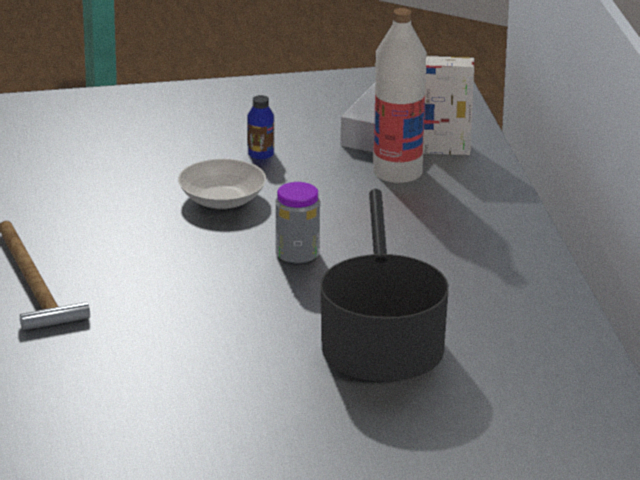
The hammer near (39, 288) is at a depth of 4.0 m.
Measured from the camera, the bowl near (221, 182) is 4.3 m away.
Judging by eye, the bottle near (399, 102) is 4.3 m from the camera.
In camera coordinates, the spot at pixel (220, 105) has a depth of 4.6 m.
From where the picture was taken, the spot at pixel (53, 305) is about 3.9 m away.
